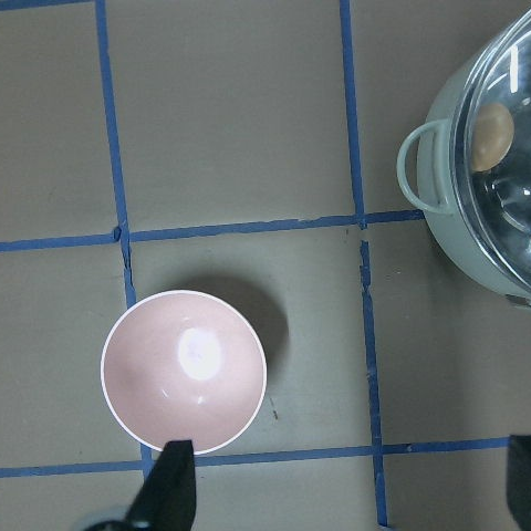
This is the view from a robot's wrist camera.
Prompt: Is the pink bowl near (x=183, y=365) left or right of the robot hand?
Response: left

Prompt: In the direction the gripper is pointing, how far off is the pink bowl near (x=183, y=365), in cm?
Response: about 35 cm

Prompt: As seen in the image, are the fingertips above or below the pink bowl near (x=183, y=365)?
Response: below

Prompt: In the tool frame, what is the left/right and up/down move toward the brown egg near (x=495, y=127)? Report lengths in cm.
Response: right 14 cm, up 14 cm

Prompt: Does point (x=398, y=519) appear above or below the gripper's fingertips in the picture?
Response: below

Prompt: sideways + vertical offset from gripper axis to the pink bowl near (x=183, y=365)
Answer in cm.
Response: left 14 cm, down 8 cm

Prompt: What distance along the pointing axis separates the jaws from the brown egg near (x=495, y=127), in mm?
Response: about 290 mm

